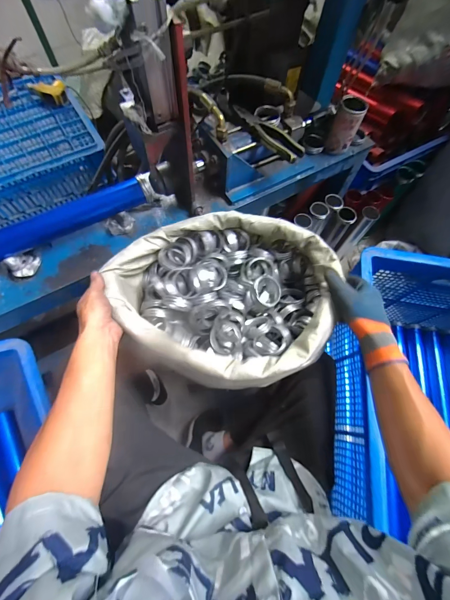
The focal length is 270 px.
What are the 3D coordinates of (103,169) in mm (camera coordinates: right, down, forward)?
(-365, -390, 797)

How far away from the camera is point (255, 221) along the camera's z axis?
0.519m

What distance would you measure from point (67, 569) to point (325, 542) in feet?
0.890

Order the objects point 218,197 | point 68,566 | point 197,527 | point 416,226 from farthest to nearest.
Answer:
point 416,226, point 218,197, point 197,527, point 68,566

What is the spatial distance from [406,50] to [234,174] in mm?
628

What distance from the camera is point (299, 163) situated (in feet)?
2.218

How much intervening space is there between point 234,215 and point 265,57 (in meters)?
0.428

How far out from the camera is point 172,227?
1.668ft

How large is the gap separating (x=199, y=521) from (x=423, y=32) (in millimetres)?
1227

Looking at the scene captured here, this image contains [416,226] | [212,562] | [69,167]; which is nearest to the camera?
[212,562]

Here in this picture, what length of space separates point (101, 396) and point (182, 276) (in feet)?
0.873

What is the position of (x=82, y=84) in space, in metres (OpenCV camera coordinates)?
(-0.626, -0.948, 1.168)

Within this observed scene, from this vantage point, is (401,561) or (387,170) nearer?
(401,561)

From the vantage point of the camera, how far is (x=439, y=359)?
831mm

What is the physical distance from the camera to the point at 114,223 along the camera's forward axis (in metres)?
0.557

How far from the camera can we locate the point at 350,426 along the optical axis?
0.611 m

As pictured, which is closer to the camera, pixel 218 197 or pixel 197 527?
pixel 197 527

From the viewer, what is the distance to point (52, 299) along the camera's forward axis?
543 millimetres

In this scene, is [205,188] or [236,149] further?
[205,188]

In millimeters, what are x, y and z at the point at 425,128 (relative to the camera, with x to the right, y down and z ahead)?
(669, -570, 885)

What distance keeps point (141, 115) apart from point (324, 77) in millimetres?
500

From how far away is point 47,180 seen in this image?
33.07 inches

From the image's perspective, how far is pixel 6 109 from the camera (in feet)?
2.832
